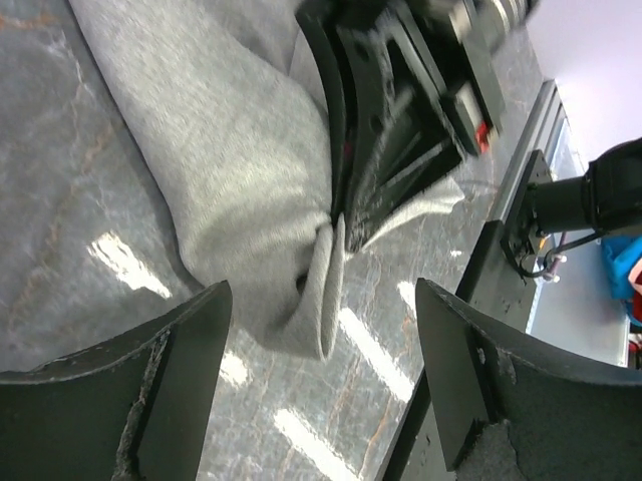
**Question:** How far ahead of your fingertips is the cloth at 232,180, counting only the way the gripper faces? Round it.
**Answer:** Around 0.05 m to go.

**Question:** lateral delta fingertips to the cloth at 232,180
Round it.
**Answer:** Close to 0.04 m left.

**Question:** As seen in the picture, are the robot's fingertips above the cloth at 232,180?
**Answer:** No.

